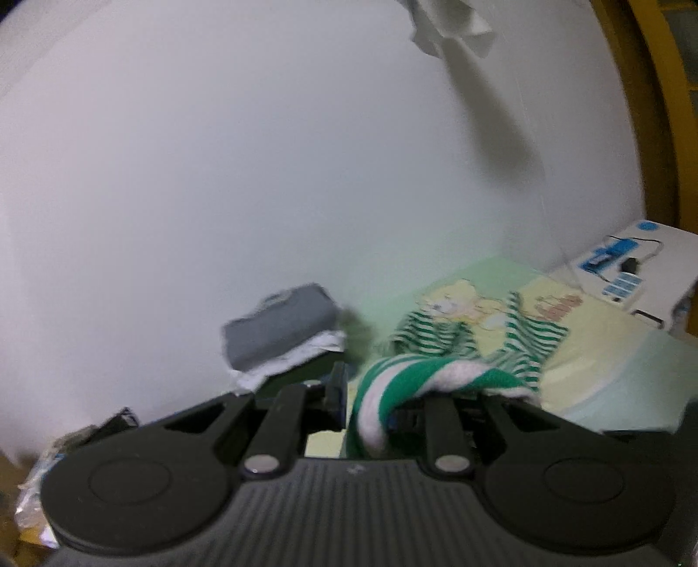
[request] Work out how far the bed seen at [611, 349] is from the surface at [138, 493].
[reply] Roughly 24.0 inches in a straight line.
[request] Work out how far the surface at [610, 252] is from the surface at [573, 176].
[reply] Roughly 11.8 inches in a straight line.
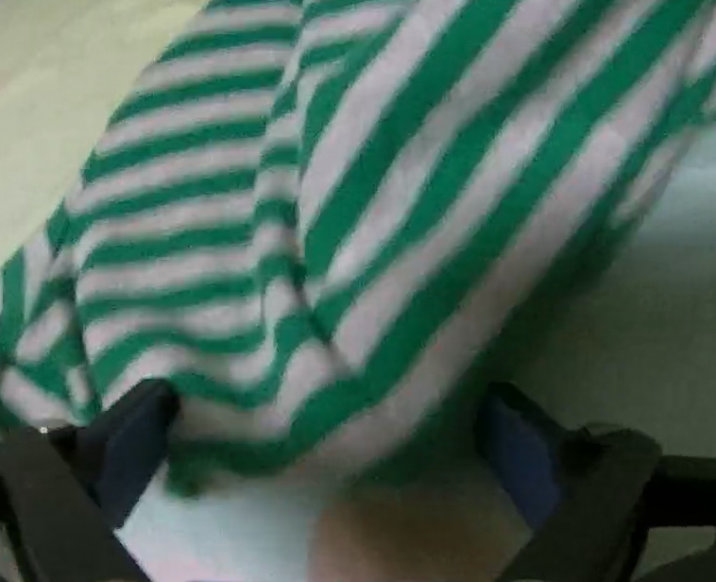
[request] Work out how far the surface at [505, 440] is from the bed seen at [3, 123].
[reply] Roughly 10.8 inches in a straight line.
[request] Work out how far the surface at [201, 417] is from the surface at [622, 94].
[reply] Roughly 4.4 inches in a straight line.
